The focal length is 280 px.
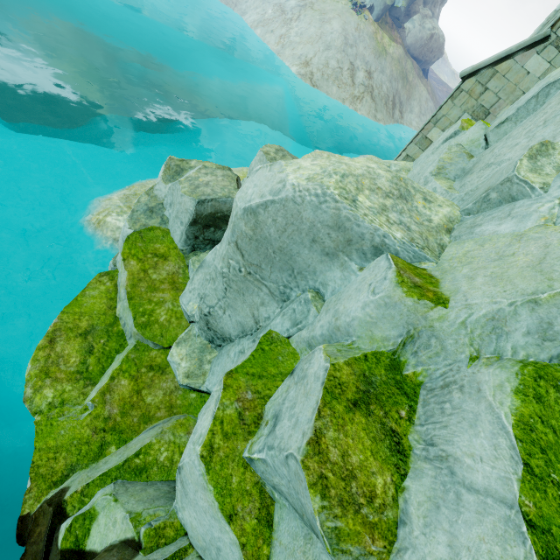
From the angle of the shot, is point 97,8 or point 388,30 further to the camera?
point 388,30

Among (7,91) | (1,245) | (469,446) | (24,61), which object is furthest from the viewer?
(24,61)

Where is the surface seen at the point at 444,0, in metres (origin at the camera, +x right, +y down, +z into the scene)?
(22.84, -38.72, 38.78)

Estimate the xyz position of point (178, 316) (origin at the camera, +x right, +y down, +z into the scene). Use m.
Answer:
(-2.45, 0.87, 6.72)

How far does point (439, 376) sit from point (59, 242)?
1251 centimetres

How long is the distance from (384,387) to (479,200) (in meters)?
2.94

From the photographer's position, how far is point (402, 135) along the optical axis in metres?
37.0

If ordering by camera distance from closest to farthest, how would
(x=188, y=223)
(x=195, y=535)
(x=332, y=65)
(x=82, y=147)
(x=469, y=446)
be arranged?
1. (x=469, y=446)
2. (x=195, y=535)
3. (x=188, y=223)
4. (x=82, y=147)
5. (x=332, y=65)

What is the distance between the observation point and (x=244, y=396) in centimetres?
335

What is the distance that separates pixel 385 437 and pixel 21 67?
3541 centimetres

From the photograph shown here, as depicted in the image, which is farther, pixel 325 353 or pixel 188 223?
pixel 188 223

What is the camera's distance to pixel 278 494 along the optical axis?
294 centimetres

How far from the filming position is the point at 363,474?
219 cm

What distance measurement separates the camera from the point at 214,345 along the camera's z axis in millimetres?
6453

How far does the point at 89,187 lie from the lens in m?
11.8

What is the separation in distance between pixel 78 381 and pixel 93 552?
319 cm

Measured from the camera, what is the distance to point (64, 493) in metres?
4.54

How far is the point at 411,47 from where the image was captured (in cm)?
3597

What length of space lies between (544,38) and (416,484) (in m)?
12.1

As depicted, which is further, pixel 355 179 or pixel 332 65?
pixel 332 65

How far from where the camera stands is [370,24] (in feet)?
105

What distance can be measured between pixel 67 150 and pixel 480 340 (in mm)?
16228

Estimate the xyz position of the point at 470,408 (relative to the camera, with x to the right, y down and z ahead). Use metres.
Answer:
(1.51, 1.02, 2.23)
